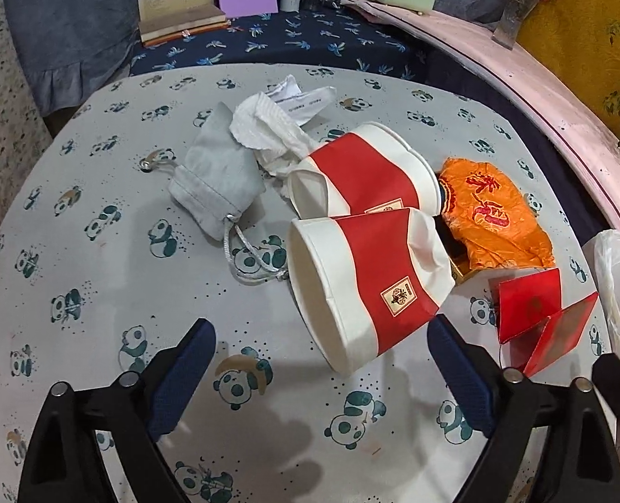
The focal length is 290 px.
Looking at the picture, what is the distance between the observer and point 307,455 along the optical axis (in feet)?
0.41

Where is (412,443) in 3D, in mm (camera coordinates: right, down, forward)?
(58, 113, 129)

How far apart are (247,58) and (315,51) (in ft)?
0.46

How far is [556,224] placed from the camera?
0.23m

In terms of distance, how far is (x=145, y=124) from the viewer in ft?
0.82

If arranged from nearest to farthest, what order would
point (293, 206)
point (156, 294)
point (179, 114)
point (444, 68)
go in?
point (156, 294)
point (293, 206)
point (179, 114)
point (444, 68)

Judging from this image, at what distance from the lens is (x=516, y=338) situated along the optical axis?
0.532 ft

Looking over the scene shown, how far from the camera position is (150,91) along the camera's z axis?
0.951 feet

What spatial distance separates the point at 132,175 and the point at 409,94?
0.34 metres

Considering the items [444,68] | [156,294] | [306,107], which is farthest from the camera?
[444,68]

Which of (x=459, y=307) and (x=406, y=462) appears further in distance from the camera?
(x=459, y=307)

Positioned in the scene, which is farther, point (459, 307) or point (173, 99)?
point (173, 99)

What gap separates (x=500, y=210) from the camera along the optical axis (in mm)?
181

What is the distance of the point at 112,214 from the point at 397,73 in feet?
2.31

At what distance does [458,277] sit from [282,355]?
12.7 centimetres

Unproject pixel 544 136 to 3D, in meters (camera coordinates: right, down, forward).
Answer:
(0.424, -0.203, 0.351)

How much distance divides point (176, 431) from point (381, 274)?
0.14 metres

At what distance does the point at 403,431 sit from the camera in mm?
134

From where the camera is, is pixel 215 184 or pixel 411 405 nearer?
pixel 411 405

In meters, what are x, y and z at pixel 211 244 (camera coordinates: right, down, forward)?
(-0.066, -0.004, 0.183)

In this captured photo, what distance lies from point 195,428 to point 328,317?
0.325ft

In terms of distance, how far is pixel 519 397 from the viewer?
2.14 inches

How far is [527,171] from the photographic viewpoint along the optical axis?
27.1 cm
